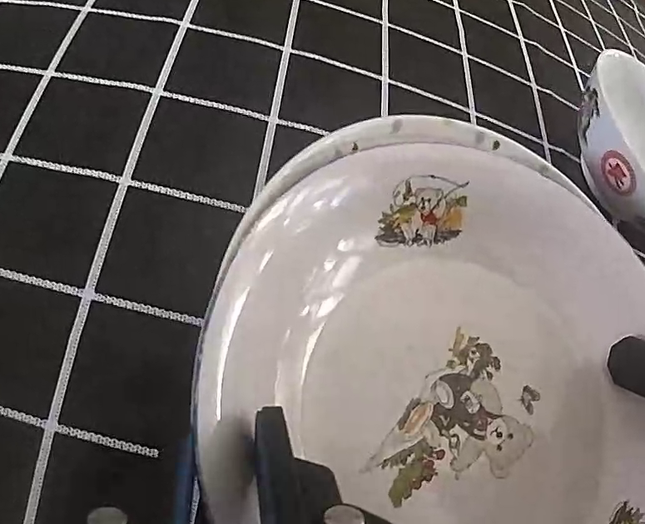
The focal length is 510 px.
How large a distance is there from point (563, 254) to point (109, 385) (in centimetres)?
17.4

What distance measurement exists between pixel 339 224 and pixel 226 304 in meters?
0.049

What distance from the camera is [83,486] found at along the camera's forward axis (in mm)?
142

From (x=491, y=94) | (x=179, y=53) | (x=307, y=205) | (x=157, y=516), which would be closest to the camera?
(x=157, y=516)

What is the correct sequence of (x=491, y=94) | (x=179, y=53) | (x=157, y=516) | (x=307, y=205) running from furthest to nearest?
(x=491, y=94) > (x=179, y=53) > (x=307, y=205) > (x=157, y=516)

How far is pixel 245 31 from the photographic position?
239 mm

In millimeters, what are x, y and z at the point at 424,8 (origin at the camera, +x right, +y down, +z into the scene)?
(72, -161, 296)

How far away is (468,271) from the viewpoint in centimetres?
18.1

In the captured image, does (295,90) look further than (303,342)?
Yes

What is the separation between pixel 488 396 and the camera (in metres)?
0.168

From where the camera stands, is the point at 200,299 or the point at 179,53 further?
the point at 179,53

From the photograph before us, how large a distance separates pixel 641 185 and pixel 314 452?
0.205 meters

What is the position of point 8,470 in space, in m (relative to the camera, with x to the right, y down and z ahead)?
(-0.101, 0.070, 0.135)

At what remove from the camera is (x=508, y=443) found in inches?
6.45

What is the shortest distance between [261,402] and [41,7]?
0.224 metres

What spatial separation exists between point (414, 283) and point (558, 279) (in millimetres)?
63

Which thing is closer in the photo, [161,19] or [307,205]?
[307,205]

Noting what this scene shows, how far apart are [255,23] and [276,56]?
0.99 inches

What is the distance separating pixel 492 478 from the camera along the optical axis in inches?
6.20

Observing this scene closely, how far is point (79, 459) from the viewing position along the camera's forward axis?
145mm

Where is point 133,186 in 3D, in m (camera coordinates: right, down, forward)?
(-0.073, -0.030, 0.188)

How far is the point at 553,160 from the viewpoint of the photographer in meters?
0.276

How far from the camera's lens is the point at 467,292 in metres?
0.178
